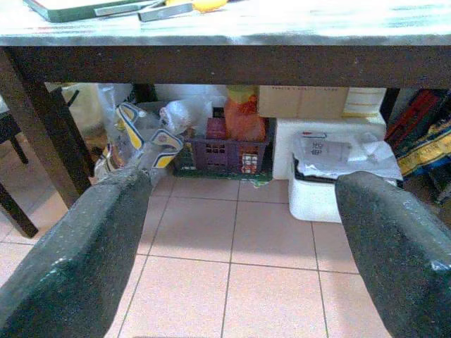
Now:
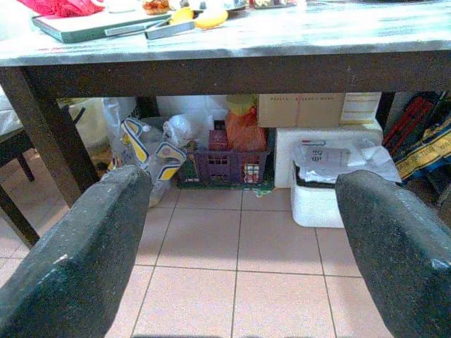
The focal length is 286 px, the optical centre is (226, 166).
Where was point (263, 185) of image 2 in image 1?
[261, 176]
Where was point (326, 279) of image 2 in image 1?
[320, 275]
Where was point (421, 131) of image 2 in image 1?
[426, 127]
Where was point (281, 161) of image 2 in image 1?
[280, 152]
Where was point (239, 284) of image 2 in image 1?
[233, 277]
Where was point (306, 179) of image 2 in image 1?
[305, 173]
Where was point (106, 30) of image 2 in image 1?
[96, 9]
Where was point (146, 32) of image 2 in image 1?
[139, 13]
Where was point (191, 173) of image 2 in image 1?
[187, 161]
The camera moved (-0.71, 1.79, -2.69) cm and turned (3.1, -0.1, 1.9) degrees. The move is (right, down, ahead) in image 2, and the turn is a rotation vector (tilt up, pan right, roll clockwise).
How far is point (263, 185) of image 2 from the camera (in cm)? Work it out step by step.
Match in image 1: (261, 176)
Lens distortion: small
With the camera's turn undone = (261, 176) rotated by (-3.1, 0.1, -1.9) degrees = (262, 190)
Disparity in y = 190 − 185 = 5 px, too small to triangulate
Depth by eye ≈ 116.9 cm
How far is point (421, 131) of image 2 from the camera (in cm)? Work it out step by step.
Match in image 1: (426, 127)
Lens distortion: small
With the camera's turn undone = (426, 127) rotated by (-3.1, 0.1, -1.9) degrees = (424, 136)
Disparity in y = 136 − 131 = 5 px, too small to triangulate
Depth by eye ≈ 114.6 cm
